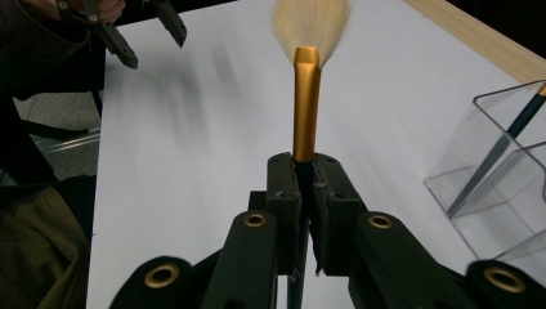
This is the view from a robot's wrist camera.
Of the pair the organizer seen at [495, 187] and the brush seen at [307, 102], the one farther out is the organizer.
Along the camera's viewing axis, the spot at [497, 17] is 113.1 centimeters out.
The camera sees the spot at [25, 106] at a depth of 142.8 centimeters.
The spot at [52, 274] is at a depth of 31.5 centimeters.
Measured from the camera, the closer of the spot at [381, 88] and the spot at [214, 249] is the spot at [214, 249].
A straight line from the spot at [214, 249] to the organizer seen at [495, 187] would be 21.5 centimeters long.
